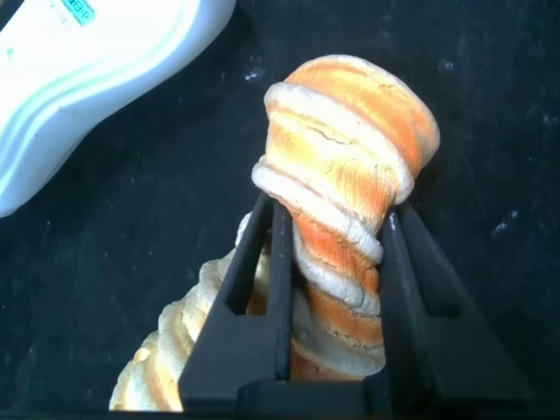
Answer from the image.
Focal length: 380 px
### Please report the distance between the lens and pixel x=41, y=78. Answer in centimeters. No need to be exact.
11cm

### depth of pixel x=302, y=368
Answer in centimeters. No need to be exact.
10cm

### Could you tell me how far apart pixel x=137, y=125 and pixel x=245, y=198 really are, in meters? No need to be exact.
0.05m

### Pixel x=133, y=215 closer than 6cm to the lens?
no

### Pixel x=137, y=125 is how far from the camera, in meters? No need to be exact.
0.14m

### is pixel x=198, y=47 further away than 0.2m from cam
no

